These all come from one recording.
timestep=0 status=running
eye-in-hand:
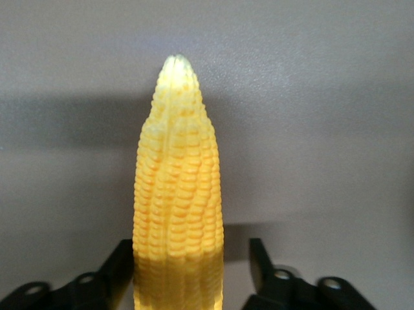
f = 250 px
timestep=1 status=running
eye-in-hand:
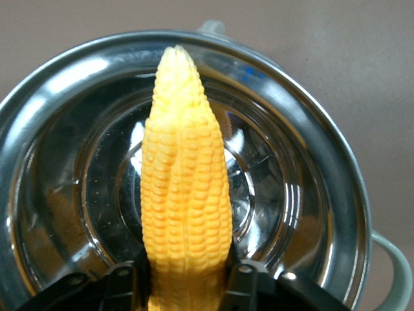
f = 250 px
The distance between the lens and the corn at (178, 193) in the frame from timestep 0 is 119 mm.
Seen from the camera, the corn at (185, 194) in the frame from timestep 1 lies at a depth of 118 mm.
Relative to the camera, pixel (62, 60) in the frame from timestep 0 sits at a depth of 128 mm.
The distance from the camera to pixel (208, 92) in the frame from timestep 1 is 166 mm.
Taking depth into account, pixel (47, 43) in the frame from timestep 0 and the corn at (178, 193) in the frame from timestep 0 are 101 mm apart.
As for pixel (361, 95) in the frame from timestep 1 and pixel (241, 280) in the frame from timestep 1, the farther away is pixel (361, 95) in the frame from timestep 1.
